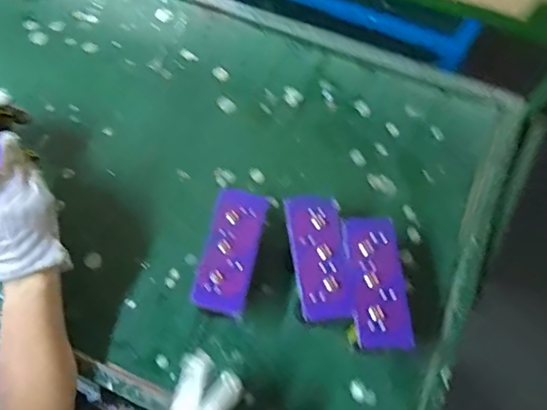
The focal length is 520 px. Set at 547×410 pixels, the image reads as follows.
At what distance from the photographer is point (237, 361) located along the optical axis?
1.817 ft

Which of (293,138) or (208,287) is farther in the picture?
(293,138)

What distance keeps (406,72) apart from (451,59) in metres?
0.229

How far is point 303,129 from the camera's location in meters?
0.710

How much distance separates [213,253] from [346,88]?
1.054 ft

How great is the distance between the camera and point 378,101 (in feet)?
2.414

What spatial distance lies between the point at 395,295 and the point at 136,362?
0.926 feet

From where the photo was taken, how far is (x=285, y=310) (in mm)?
581

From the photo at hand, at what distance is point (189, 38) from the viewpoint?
2.417 feet

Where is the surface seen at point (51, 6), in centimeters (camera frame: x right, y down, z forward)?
(-32.5, -29.1, 74.7)

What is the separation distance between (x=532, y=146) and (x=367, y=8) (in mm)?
367

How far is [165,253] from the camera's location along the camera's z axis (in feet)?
1.942

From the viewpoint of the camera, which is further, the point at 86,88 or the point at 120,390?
the point at 86,88

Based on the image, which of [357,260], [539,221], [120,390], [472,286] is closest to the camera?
[120,390]

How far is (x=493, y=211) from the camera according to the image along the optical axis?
682 millimetres

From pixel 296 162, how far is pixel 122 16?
327 millimetres

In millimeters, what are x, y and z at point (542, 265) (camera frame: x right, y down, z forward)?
(983, 238, 2126)

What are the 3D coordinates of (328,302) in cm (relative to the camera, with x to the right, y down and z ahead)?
(5.4, 10.2, 54.5)

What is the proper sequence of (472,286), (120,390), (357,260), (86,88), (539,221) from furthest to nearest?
(539,221), (86,88), (472,286), (357,260), (120,390)

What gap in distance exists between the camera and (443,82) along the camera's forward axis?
75.1cm

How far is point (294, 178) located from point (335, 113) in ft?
0.356

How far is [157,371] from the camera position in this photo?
54.6cm

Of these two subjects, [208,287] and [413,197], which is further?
[413,197]
